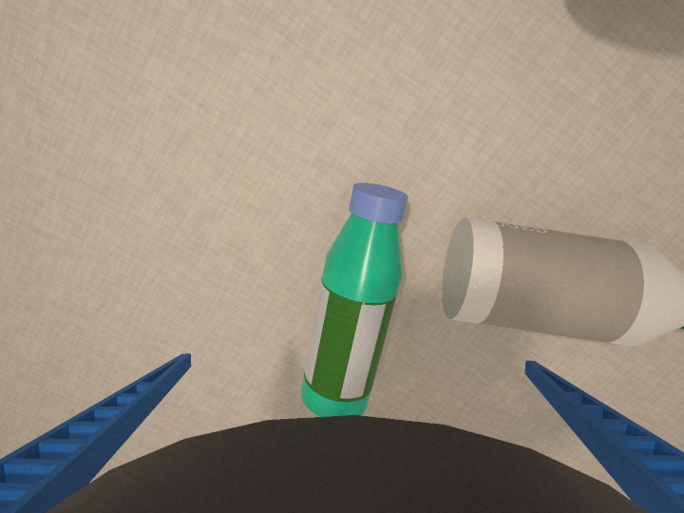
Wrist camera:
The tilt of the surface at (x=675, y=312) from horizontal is 30°.
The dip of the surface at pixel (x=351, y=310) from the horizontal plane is 8°.
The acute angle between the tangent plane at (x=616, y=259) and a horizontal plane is 56°.
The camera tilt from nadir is 22°.
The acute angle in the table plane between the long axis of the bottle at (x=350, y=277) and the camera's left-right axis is 79°.
